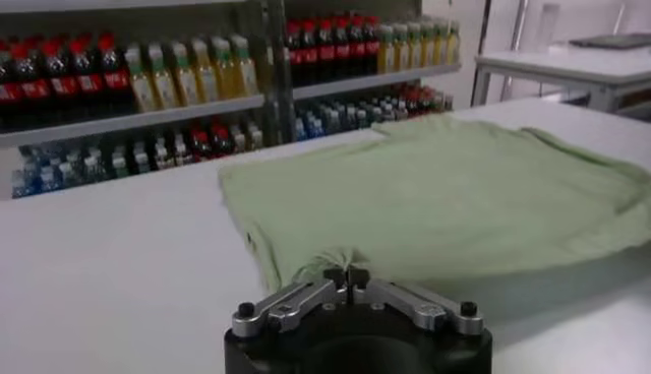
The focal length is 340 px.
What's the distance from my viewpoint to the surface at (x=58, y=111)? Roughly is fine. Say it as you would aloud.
One hundred six centimetres.
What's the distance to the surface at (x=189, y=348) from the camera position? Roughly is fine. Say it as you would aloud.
Twenty-eight centimetres.
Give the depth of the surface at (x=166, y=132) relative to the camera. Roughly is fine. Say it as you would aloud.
One hundred thirty-nine centimetres.
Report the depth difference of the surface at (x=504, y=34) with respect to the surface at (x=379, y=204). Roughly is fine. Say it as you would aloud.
One hundred ninety-five centimetres.
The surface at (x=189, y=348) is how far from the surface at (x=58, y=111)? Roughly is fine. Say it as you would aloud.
One hundred fourteen centimetres.
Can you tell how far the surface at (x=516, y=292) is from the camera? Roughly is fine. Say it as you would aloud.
Thirty-two centimetres.
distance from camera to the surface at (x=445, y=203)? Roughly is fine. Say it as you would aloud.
Forty-five centimetres.
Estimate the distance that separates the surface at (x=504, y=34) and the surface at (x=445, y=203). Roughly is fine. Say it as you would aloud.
Two hundred fifty-three centimetres.
